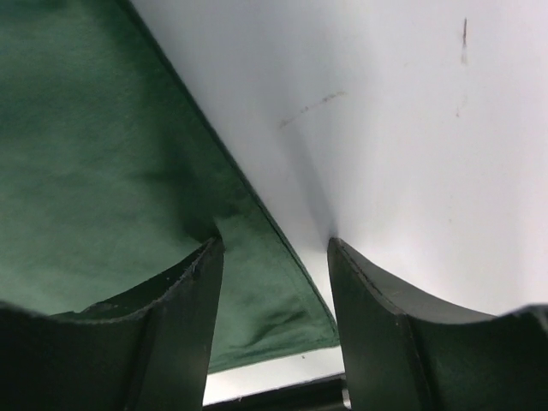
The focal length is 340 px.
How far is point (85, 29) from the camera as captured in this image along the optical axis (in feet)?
0.346

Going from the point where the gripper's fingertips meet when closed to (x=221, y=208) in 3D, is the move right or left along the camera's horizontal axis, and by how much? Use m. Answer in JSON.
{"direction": "left", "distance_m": 0.025}

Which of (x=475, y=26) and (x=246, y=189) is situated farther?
(x=246, y=189)

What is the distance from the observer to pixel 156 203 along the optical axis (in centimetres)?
14.8

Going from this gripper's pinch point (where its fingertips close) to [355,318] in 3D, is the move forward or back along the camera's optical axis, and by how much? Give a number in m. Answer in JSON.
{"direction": "back", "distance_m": 0.047}

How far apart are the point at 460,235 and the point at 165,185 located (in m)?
0.135

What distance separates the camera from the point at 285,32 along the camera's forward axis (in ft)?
0.356

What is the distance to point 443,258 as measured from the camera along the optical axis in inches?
6.50

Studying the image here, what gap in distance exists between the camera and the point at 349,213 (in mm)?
150

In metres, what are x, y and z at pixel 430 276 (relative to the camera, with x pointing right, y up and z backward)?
(0.078, -0.040, -0.173)

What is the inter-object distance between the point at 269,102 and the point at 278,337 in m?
0.147

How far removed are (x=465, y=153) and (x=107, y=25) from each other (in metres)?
0.135

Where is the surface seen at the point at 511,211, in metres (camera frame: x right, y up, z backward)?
(0.102, -0.005, -0.148)

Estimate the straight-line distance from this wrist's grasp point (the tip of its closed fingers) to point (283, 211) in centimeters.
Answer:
1.3

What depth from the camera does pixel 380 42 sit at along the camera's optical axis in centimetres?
11.0

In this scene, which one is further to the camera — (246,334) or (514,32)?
(246,334)

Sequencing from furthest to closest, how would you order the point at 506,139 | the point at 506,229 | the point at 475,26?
the point at 506,229 > the point at 506,139 > the point at 475,26

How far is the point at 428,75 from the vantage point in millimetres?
115

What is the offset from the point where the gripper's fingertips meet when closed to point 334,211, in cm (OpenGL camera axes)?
(2.5, 1.2, 0.0)

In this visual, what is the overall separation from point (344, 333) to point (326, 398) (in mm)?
167

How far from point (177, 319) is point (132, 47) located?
0.086 m

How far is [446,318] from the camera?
0.064m

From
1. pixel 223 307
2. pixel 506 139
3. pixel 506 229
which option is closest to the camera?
pixel 506 139

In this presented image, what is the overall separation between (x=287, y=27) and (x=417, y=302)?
9.0 centimetres

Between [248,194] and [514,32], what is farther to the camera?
[248,194]

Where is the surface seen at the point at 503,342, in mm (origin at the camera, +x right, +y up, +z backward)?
(27, -17, -41)

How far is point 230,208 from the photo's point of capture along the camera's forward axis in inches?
5.83
